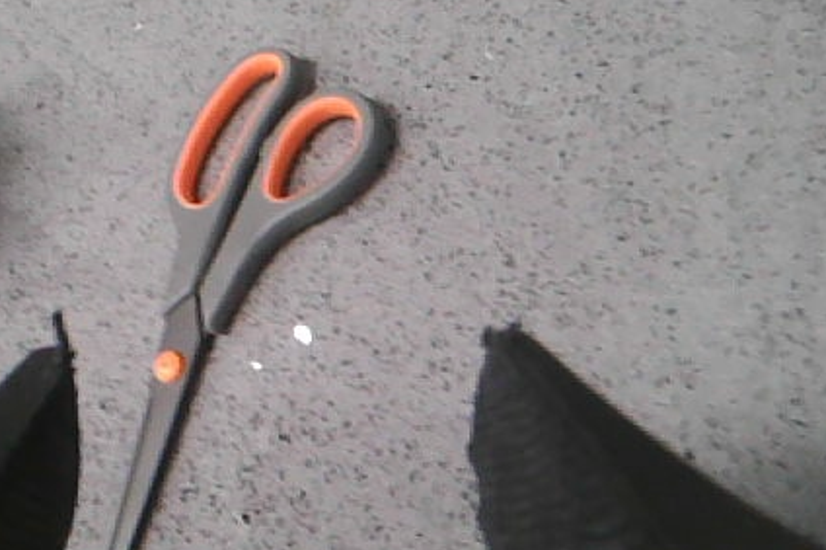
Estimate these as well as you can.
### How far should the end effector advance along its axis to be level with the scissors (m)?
0.195 m

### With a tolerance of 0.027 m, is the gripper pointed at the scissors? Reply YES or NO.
NO

